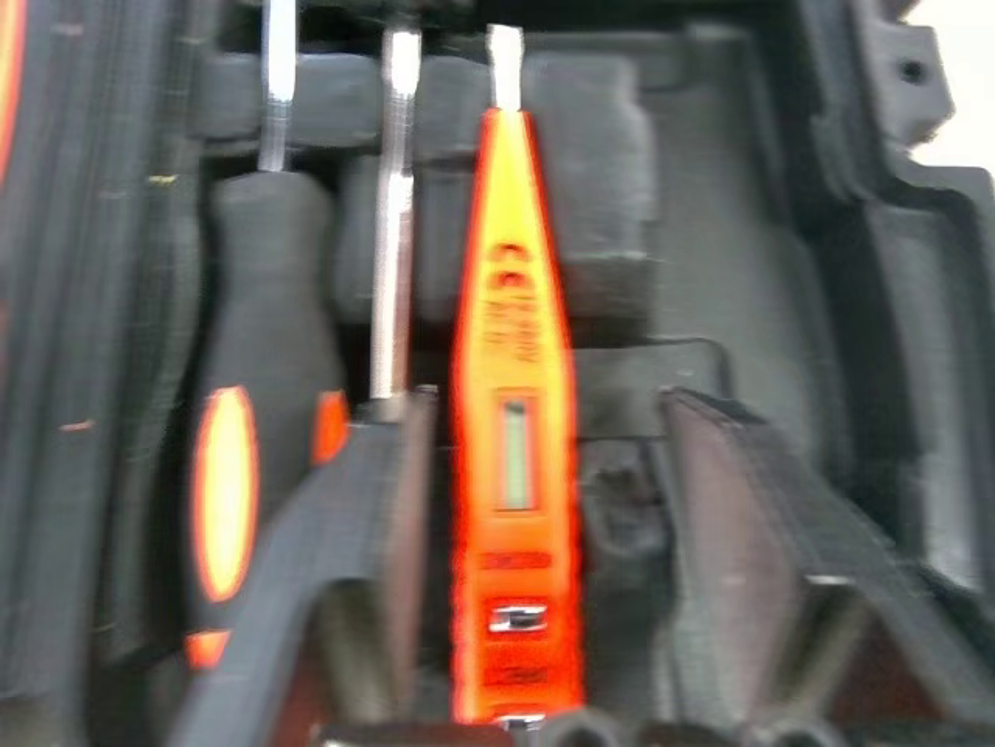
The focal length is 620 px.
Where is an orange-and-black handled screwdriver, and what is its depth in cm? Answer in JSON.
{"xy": [232, 453], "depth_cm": 9.2}
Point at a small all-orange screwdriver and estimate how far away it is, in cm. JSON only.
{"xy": [509, 420], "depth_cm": 9.5}
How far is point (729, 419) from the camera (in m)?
0.073
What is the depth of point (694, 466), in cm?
7.6
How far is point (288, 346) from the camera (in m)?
0.097
